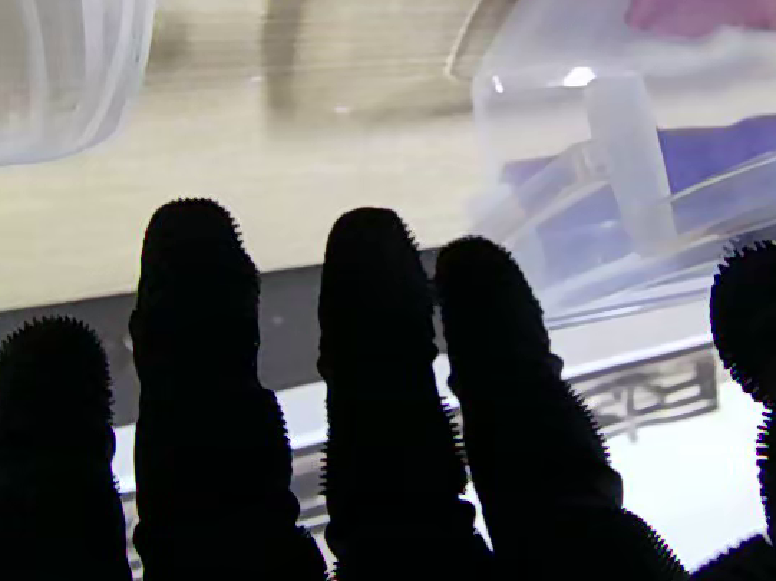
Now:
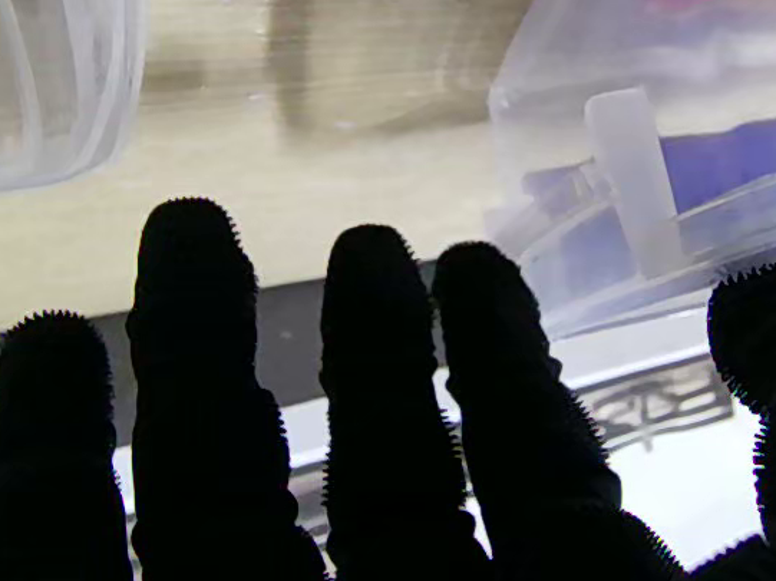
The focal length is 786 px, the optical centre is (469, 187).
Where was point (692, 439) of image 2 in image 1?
[676, 431]
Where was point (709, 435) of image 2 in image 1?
[692, 427]
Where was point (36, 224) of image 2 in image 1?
[35, 202]
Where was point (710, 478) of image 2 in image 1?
[698, 469]
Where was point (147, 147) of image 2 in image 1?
[148, 125]
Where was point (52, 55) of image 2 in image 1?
[61, 30]
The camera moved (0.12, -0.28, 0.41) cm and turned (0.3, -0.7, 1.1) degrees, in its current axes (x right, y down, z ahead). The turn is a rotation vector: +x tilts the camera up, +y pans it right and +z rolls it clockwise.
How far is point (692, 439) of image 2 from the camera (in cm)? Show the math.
Same point in image 1: (676, 431)
Lens distortion: small
Without the rotation = (676, 431) rotated by (-0.3, 0.7, -1.1) degrees = (691, 432)
Shift in y = 432 - 439 = -7 px, too small to triangulate
Depth ≈ 48.7 cm
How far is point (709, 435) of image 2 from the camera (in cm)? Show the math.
Same point in image 1: (692, 427)
Lens distortion: small
Without the rotation = (692, 427) rotated by (-0.3, 0.7, -1.1) degrees = (707, 428)
Shift in y = 428 - 435 = -7 px, too small to triangulate
Depth ≈ 49.0 cm
